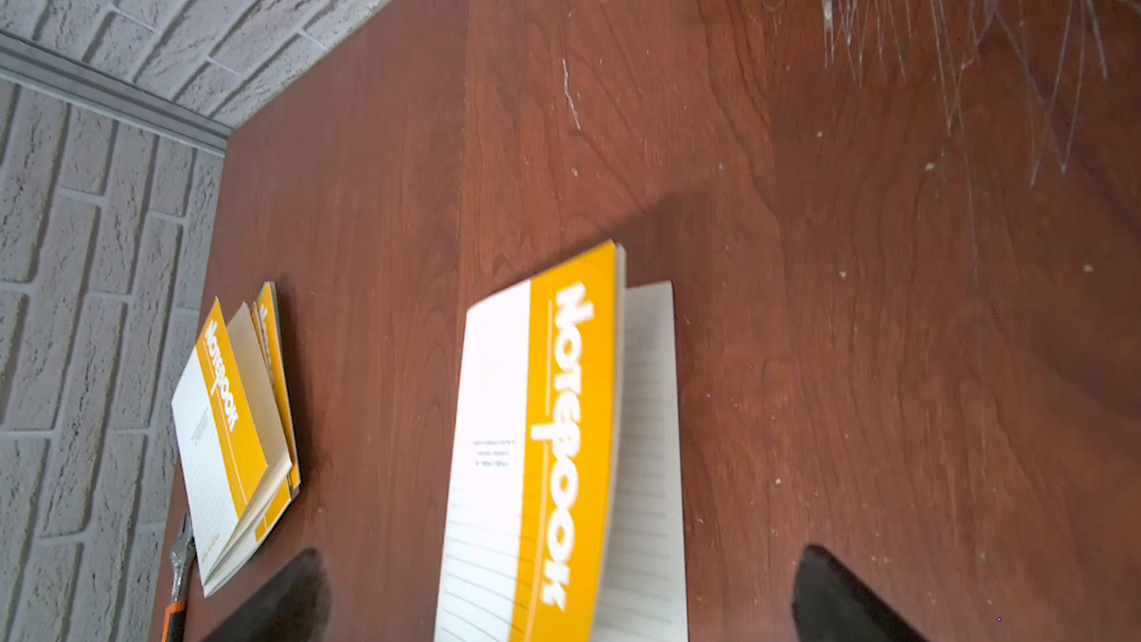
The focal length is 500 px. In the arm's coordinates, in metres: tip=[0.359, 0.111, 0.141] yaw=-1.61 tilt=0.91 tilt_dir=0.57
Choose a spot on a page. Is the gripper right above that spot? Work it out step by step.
Page: pixel (647, 475)
Going straight down, the gripper lands at: (769, 503)
Error right in the image ≈ -0.054 m
Error up in the image ≈ 0.007 m
Image right, in the arm's axes = (cos(yaw), sin(yaw)) = (cos(-1.61), sin(-1.61)) = (-0.039, -0.999)
Image up, in the arm's axes = (-sin(yaw), cos(yaw)) = (0.999, -0.039)
Move = error right × image right + error up × image up = -0.054 × (-0.039, -0.999) + 0.007 × (0.999, -0.039) = (0.009, 0.054) m
Target = tip + move = (0.359, 0.111) + (0.009, 0.054) = (0.368, 0.165) m
Length of the move = √(0.009² + 0.054²) = 0.055 m
Lined up (within 0.02 m)? 0.055 ≥ 0.02, so no
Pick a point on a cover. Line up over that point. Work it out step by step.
Cover: pixel (538, 475)
Going straight down, the gripper lands at: (769, 503)
Error right in the image ≈ -0.101 m
Error up in the image ≈ 0.006 m
Image right, in the arm's axes = (cos(yaw), sin(yaw)) = (cos(-1.61), sin(-1.61)) = (-0.039, -0.999)
Image up, in the arm's axes = (-sin(yaw), cos(yaw)) = (0.999, -0.039)
Move = error right × image right + error up × image up = -0.101 × (-0.039, -0.999) + 0.006 × (0.999, -0.039) = (0.010, 0.101) m
Target = tip + move = (0.359, 0.111) + (0.010, 0.101) = (0.369, 0.212) m
Length of the move = √(0.010² + 0.101²) = 0.101 m
Lined up before moving (within 0.02 m)? 0.101 ≥ 0.02, so no
